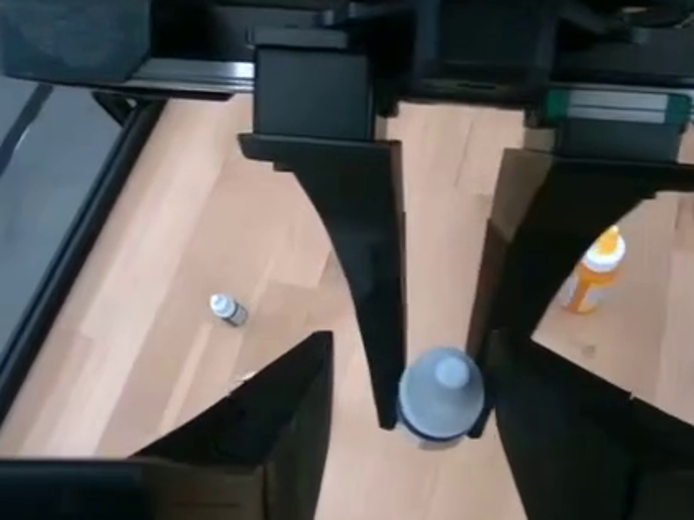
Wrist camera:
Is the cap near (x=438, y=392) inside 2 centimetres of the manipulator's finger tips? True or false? True.
